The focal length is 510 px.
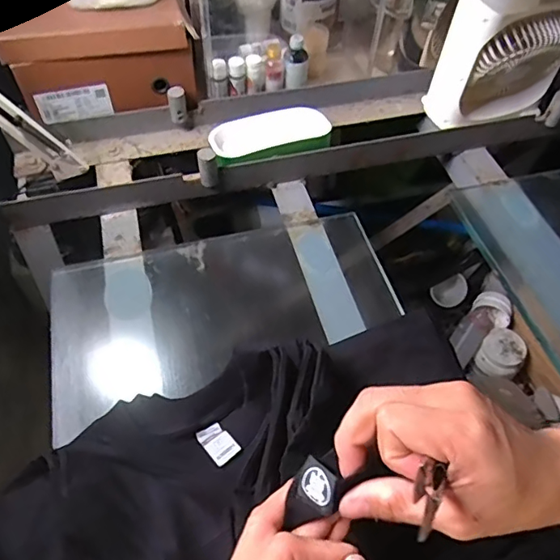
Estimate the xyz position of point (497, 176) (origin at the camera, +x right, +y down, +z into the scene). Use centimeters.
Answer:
(33.5, -16.0, 78.5)

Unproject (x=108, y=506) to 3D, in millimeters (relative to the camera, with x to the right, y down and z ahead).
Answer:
(-145, 192, 430)

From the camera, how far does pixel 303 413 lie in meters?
0.443

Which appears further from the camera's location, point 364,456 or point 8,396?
point 8,396

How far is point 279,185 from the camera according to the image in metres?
0.763

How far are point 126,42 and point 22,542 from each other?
24.64 inches

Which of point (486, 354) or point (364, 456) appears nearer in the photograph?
point (364, 456)

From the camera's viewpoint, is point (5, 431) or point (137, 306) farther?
point (5, 431)

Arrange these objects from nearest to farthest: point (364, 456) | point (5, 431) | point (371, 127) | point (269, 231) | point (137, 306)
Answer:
1. point (364, 456)
2. point (137, 306)
3. point (269, 231)
4. point (371, 127)
5. point (5, 431)

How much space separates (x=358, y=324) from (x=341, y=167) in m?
0.281

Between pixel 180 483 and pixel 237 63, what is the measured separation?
0.612 metres

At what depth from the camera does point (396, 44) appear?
0.879m

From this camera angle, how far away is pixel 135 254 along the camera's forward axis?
67.6 cm

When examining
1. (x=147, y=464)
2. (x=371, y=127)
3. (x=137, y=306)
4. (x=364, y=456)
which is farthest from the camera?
(x=371, y=127)

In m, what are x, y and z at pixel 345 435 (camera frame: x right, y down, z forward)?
(0.037, 0.087, 0.286)

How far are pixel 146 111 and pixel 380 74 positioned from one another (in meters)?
0.410

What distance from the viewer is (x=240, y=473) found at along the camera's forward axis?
1.549 feet

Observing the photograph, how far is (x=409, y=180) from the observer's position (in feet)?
4.485

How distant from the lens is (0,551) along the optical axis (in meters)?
0.430

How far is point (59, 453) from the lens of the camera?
457 mm

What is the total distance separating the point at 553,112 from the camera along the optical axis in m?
0.801

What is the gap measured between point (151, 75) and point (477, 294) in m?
0.965

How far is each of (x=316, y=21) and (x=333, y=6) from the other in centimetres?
3.8
